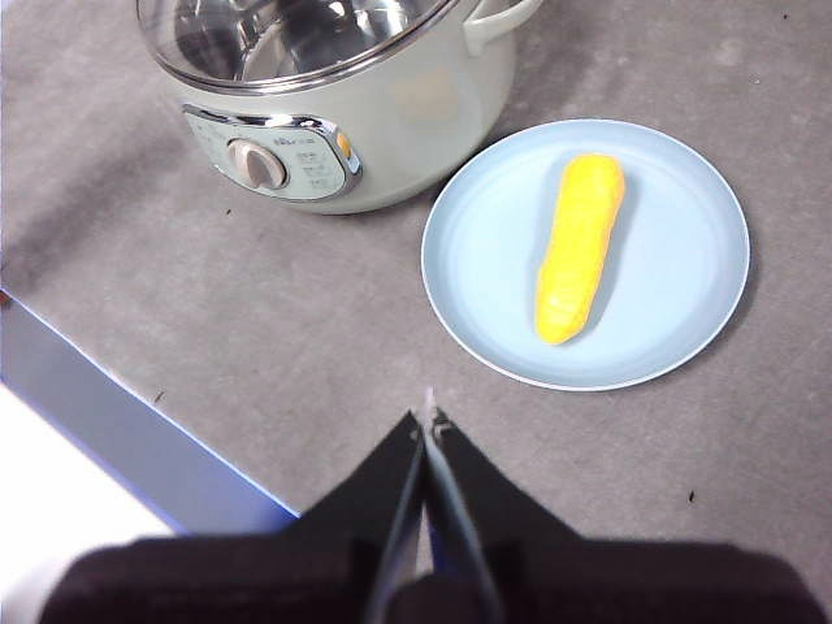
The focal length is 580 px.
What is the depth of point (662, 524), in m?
0.313
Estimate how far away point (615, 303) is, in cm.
36.8
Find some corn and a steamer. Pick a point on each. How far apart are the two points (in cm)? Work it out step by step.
Corn: pixel (581, 242), depth: about 35.7 cm
Steamer: pixel (326, 98), depth: about 33.2 cm
Difference across the image: about 17.0 cm
Depth difference = 35.7 - 33.2 = 2.5 cm
Distance = sqrt(difference across the image^2 + depth difference^2) = sqrt(17.0^2 + 2.5^2) = 17.2 cm
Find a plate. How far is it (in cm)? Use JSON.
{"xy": [689, 248], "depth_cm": 37.2}
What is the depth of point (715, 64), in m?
0.438
